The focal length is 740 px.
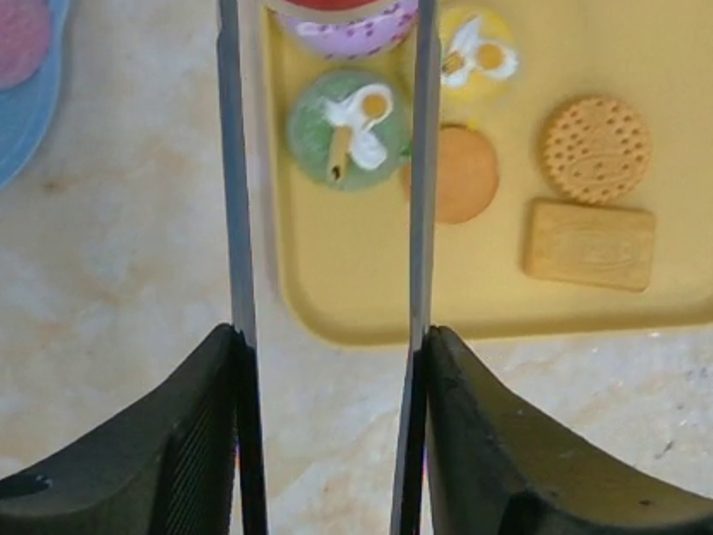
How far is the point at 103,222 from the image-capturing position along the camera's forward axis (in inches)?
13.83

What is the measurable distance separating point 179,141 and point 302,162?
67 mm

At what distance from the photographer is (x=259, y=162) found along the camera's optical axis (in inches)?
13.68

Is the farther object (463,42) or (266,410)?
(266,410)

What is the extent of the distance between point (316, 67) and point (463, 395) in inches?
10.32

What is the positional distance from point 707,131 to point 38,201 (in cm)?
31.5

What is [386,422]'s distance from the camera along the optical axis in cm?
35.6

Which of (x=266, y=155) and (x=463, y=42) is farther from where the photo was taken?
(x=266, y=155)

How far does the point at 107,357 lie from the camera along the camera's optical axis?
35.6cm

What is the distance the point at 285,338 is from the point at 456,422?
256 mm

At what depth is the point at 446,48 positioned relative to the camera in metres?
0.308

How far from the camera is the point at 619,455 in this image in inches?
14.00

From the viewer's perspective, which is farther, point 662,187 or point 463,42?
point 662,187

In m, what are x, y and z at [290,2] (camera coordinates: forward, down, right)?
(0.196, -0.071, -0.018)

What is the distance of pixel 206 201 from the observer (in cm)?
35.0

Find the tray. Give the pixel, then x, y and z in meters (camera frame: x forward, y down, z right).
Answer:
[693,9], at (0.337, -0.118, 0.153)

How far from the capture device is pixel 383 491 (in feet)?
1.176

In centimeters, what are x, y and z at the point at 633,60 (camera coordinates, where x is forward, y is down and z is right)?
(34.0, -9.5, 12.6)
